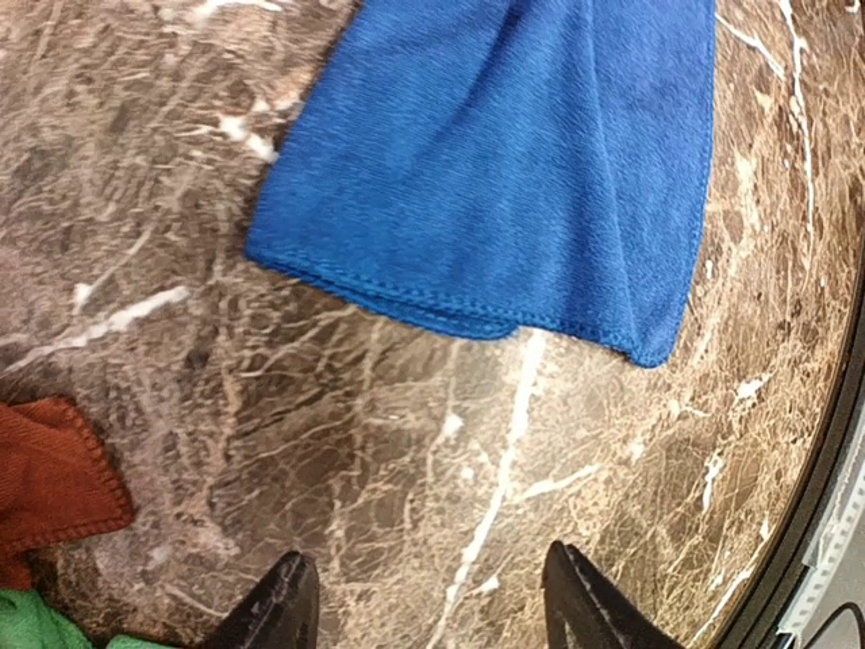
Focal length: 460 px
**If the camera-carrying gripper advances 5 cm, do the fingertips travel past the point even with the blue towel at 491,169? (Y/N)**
N

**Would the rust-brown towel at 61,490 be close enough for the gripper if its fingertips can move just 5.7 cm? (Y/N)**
N

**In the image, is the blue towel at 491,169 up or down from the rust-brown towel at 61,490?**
up

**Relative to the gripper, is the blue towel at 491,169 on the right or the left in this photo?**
right

